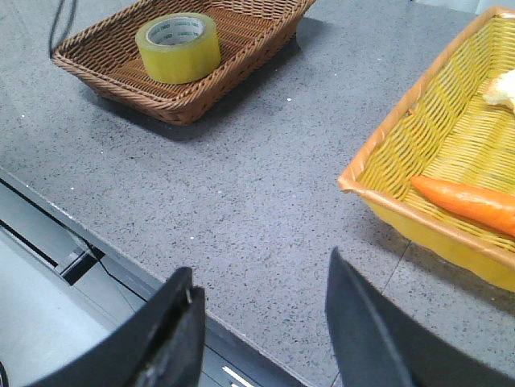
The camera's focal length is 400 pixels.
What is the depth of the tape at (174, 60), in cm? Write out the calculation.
True size ~ 10.5 cm
Edge pixels: (141, 55), (217, 41)
Apparent size = sqrt((217 - 141)**2 + (55 - 41)**2) = 77 px
Distance = focal length * true size / apparent size = 400 * 10.5 / 77 = 54.5 cm
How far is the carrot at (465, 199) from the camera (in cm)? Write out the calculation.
True size ~ 2.7 cm
Edge pixels: (460, 214), (471, 186)
Apparent size = sqrt((471 - 460)**2 + (214 - 186)**2) = 30 px
Distance = focal length * true size / apparent size = 400 * 2.7 / 30 = 36.0 cm
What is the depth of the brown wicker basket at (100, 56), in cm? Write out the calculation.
True size ~ 27.7 cm
Edge pixels: (54, 62), (264, 62)
Apparent size = 264 - 54 = 210 px
Distance = focal length * true size / apparent size = 400 * 27.7 / 210 = 52.8 cm
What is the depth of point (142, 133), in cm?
50.7
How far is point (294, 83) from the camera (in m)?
0.55
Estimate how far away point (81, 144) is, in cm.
50.2
